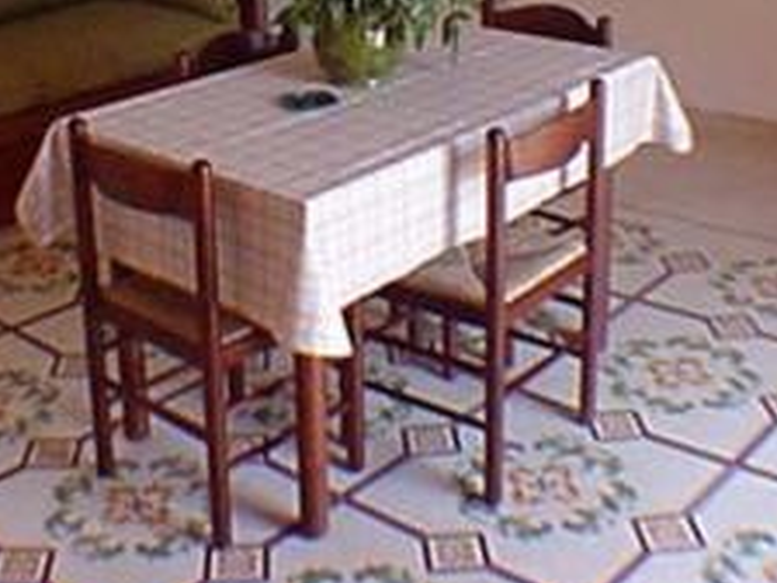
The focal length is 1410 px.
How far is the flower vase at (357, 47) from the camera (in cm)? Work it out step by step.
Edges: (313, 50), (403, 50)
True size ≈ 20.2 cm
Size in pixels = 403 − 313 = 90 px
Distance from the camera = focal length × true size ÷ size in pixels = 1410 × 20.2 ÷ 90 = 316.5 cm
